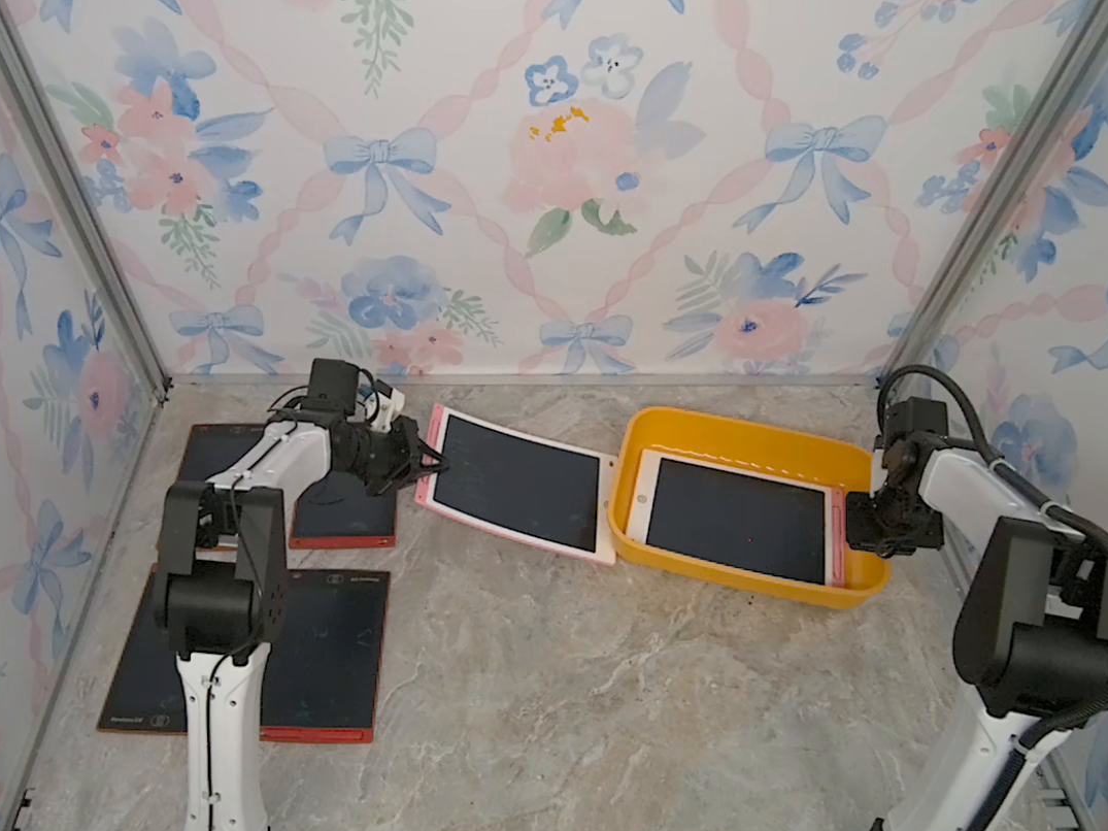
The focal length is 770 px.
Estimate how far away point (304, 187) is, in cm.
101.3
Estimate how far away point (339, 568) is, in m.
1.015
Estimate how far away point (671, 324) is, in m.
1.189
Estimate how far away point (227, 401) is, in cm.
120.4
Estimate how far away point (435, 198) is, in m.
1.027
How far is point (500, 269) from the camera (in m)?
1.111
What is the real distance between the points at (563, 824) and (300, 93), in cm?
88.6
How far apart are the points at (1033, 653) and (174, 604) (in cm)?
63.4
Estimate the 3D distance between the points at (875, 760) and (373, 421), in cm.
69.6
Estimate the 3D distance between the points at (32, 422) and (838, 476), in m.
1.072
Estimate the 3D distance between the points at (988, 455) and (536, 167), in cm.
61.3
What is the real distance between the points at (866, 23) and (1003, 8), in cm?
14.4
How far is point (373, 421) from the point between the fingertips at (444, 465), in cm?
13.1
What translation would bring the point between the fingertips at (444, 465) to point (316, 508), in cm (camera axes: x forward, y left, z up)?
4.2, 18.1, -6.1
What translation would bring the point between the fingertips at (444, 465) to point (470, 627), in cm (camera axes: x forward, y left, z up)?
-7.1, -3.6, -20.2
